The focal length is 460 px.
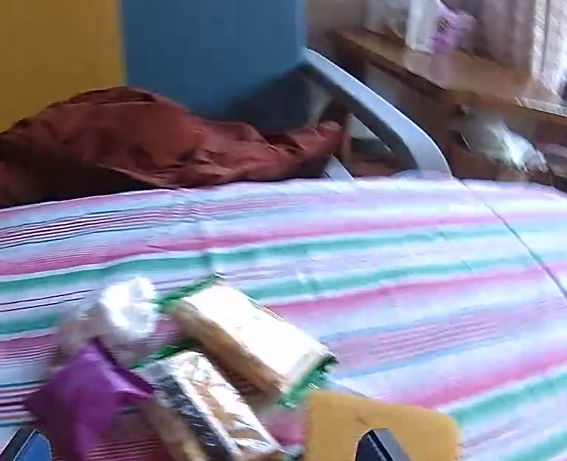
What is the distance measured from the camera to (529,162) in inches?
38.25

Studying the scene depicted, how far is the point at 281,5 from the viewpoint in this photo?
878 mm

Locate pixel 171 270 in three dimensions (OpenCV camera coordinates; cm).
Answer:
(-8.6, 3.0, 34.0)

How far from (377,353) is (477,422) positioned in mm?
85

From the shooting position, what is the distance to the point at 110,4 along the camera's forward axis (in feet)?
2.521

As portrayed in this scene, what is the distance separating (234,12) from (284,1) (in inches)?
4.42

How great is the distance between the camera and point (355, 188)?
0.478m

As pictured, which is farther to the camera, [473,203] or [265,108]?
[265,108]

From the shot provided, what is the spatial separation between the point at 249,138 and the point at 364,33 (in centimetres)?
72.9

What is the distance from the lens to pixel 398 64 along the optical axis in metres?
0.917

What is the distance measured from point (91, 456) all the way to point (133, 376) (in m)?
0.051

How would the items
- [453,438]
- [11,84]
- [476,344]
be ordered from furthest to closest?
[11,84], [476,344], [453,438]

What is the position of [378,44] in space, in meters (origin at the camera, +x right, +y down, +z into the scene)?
(0.251, -0.474, 1.077)

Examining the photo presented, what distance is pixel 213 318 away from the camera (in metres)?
0.276

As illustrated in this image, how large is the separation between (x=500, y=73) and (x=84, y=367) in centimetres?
123.9

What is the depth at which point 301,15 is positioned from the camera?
904mm

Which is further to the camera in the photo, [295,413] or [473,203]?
[473,203]

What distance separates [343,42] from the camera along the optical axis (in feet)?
3.692

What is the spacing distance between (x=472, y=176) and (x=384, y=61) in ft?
1.047

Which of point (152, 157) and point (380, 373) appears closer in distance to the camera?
point (380, 373)

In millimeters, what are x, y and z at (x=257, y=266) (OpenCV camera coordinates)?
(-21, 28, 358)

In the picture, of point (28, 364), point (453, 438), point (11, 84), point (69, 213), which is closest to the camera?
point (453, 438)

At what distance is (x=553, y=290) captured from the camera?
0.386 meters
